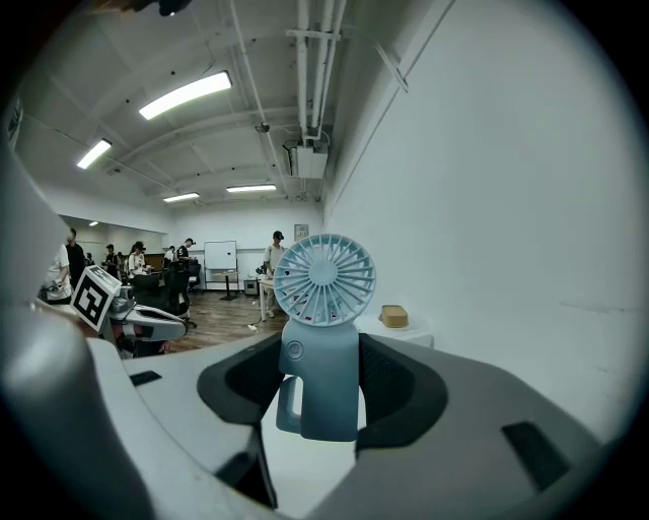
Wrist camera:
1. Where in the image can you see a fan?
(322, 334)
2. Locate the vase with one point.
not in view
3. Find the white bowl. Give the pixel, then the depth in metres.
white bowl not found
